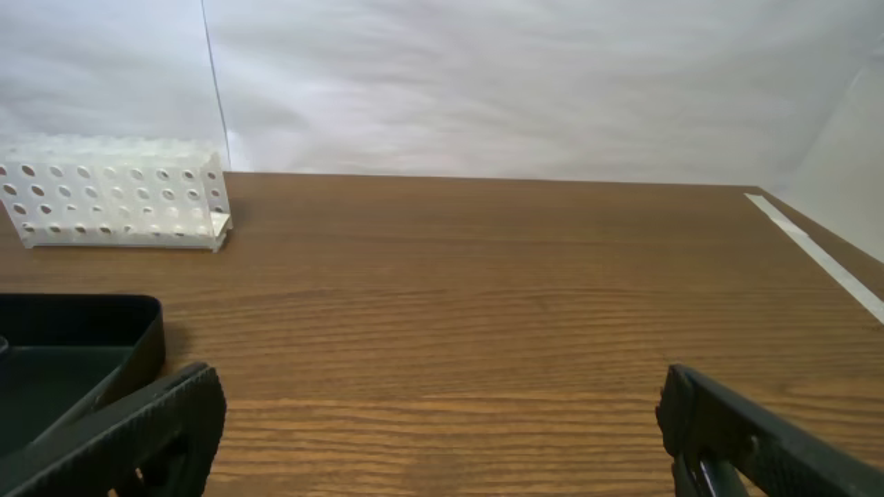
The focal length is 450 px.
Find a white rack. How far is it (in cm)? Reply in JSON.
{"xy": [97, 191], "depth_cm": 40.2}
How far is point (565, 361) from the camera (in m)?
0.35
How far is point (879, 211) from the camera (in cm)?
57.7
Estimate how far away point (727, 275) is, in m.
0.47
